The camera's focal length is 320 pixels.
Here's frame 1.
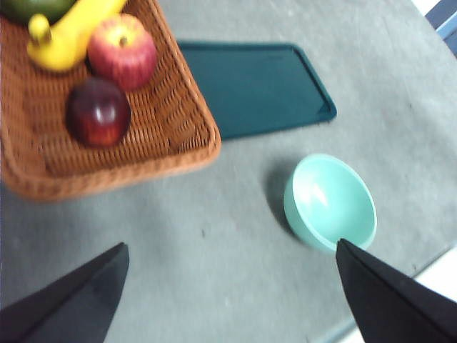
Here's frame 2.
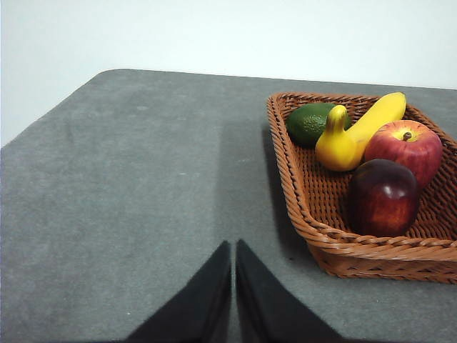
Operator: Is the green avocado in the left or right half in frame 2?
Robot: Right
